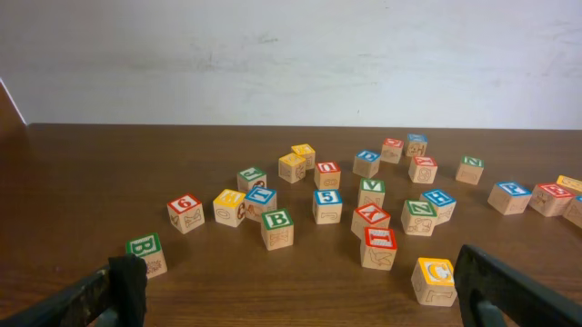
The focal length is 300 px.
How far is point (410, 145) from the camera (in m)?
0.510
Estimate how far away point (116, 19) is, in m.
0.533
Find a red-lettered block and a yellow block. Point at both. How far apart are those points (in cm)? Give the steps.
Red-lettered block: at (550, 200), depth ≈ 37.4 cm
Yellow block: at (437, 267), depth ≈ 27.3 cm
Difference across the image ≈ 20.2 cm
Depth difference = 37.4 - 27.3 = 10.1 cm
Straight-line distance = √(difference across the image² + depth difference²) = √(20.2² + 10.1²) = 22.6 cm
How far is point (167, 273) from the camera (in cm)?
30.0
